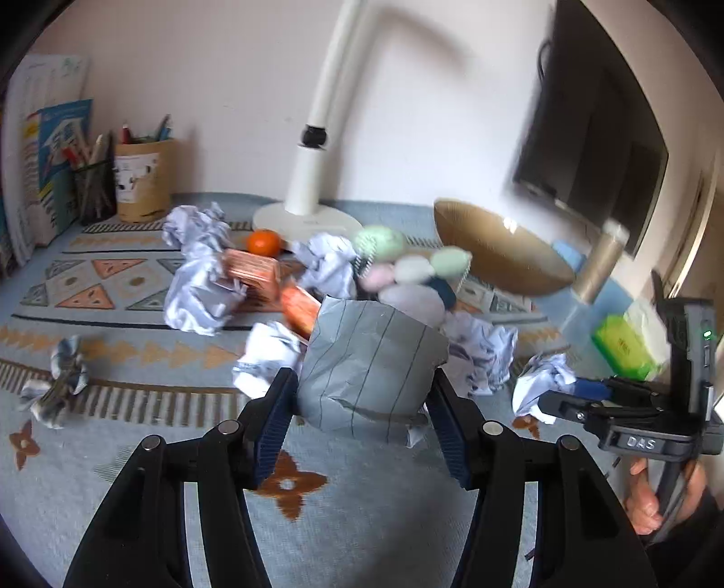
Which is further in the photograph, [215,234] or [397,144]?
[397,144]

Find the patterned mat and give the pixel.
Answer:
[95, 499]

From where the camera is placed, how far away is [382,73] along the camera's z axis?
338 mm

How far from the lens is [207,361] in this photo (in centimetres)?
17.6

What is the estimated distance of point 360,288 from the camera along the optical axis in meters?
0.27

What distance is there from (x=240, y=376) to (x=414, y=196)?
0.46 meters

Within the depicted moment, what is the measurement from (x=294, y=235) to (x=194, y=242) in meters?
0.12

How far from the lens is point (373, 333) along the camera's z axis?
97 millimetres

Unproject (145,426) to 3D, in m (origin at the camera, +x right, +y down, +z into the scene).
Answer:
(-0.131, 0.076, 0.121)

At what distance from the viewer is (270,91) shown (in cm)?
31.7

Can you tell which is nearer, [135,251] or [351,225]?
[135,251]

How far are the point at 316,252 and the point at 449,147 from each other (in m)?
0.36

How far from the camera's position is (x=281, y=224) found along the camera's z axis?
13.74 inches

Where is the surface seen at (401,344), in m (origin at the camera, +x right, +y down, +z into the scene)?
(0.015, 0.014, 0.096)

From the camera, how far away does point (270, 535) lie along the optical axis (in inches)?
3.91

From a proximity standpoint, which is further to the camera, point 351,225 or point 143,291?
point 351,225

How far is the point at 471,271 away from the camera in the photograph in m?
0.38

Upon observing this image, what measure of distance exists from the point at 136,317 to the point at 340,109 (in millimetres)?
402
